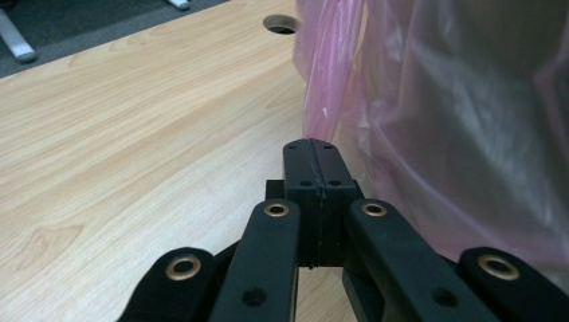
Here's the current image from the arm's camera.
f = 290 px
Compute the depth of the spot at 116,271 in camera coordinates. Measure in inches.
Looks like 6.9 in.

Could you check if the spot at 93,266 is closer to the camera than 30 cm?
yes

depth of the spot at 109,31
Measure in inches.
About 54.3 in from the camera.

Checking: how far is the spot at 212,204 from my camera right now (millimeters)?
The spot at 212,204 sits about 209 mm away.

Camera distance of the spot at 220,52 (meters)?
Maybe 0.321 m.

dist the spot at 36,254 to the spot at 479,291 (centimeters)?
22.5 cm

